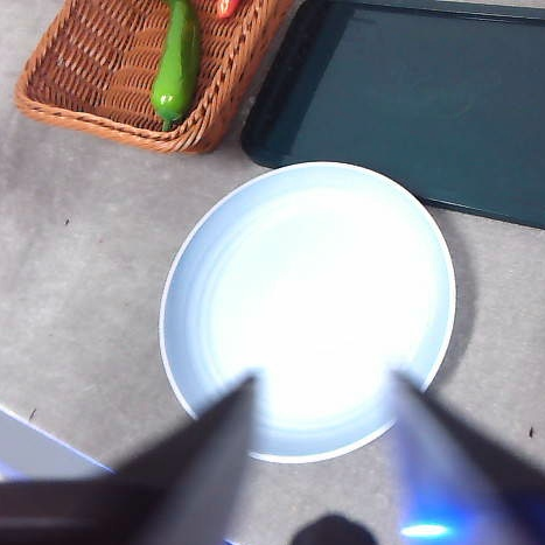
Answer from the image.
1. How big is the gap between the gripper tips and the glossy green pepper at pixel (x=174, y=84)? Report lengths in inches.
14.0 inches.
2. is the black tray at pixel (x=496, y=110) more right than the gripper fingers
Yep.
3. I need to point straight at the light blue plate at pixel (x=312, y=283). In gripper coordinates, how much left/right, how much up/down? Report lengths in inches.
Left: 0.4 inches, down: 2.5 inches.
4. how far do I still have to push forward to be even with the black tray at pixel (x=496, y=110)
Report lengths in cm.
27.7 centimeters.
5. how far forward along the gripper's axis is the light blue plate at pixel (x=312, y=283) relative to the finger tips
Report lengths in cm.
23.6 centimeters.
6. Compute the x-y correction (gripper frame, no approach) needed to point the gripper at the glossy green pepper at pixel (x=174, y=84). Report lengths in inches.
Left: 4.6 inches, up: 2.5 inches.
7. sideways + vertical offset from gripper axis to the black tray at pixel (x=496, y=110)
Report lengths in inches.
Right: 4.6 inches, up: 1.9 inches.
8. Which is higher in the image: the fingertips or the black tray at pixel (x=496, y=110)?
The black tray at pixel (x=496, y=110).
